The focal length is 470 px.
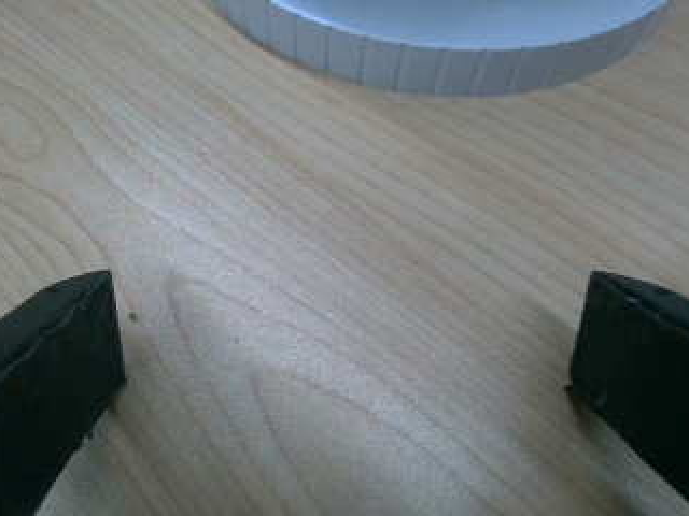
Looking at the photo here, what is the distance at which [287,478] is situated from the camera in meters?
0.086

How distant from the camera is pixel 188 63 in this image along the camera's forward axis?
0.133 meters

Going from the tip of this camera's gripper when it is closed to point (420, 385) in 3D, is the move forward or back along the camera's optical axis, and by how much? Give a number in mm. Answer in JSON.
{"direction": "back", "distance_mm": 17}

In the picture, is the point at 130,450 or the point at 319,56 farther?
the point at 319,56

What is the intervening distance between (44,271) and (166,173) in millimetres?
37

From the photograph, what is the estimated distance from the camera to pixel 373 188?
11.7 cm

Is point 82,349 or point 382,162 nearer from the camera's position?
point 82,349

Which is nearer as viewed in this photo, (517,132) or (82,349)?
(82,349)

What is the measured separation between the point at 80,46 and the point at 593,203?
149 mm

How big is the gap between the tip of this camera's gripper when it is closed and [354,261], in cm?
0.9

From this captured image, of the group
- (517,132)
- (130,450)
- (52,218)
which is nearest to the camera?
(130,450)

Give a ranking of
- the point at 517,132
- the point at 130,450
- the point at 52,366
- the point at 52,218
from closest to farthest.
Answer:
the point at 52,366 → the point at 130,450 → the point at 52,218 → the point at 517,132

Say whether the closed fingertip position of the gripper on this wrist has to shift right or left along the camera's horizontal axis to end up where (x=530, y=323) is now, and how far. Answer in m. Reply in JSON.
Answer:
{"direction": "right", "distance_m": 0.040}

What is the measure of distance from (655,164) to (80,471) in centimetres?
14.9

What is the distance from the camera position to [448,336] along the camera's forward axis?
100 millimetres

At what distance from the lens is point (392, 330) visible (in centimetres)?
10.0

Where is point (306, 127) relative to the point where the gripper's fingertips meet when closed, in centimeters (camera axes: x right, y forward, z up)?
(-0.9, 1.2, 4.1)

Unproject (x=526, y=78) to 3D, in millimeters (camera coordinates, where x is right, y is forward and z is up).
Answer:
(49, 130, 48)

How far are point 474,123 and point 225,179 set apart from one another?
0.068m

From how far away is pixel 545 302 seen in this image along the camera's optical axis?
10.6cm

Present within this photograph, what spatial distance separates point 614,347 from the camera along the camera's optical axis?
0.077 meters

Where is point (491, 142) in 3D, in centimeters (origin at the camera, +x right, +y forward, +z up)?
(3.8, 12.6, 3.0)

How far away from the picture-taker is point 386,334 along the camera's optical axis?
0.100 m

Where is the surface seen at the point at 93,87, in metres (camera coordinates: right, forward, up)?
(-0.071, 0.126, 0.049)

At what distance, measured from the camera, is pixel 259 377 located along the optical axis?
94 mm

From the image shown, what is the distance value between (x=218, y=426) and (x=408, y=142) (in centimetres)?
8.3
